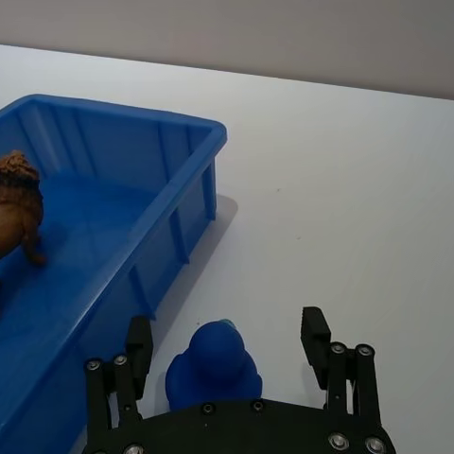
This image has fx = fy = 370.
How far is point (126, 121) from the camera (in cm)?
27.1
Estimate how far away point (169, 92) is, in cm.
44.8
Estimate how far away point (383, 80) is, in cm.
42.6
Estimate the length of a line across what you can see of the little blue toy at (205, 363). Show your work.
Physical size ≈ 4.3 cm
Edges: (166, 369), (250, 357)
Size in pixels = sqrt((250 - 166)^2 + (369 - 357)^2) = 85 px
